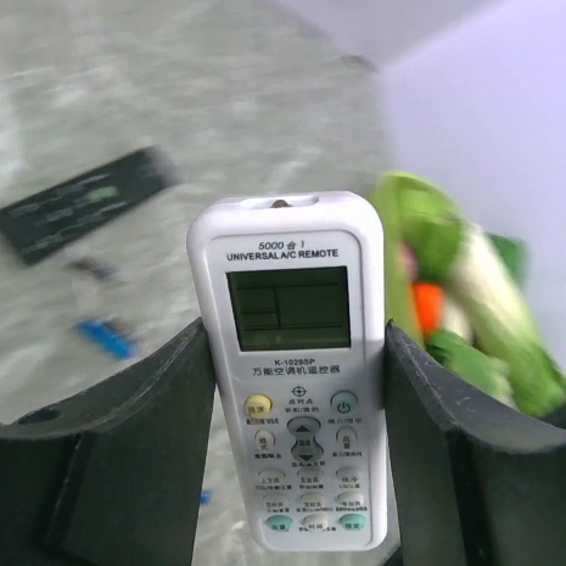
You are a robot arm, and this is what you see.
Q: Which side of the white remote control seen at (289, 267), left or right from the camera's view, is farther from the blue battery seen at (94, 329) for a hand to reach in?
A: right
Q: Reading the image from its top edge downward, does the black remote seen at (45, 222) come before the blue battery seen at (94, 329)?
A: yes
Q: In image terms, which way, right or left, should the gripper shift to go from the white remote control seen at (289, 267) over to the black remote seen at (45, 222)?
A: left
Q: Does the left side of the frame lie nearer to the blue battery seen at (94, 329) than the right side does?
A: yes
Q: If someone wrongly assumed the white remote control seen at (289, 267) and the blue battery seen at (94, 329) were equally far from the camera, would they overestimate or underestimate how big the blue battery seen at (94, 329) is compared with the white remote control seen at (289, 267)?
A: underestimate
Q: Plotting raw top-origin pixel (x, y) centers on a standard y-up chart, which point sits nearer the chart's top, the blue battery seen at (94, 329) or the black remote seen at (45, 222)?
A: the blue battery
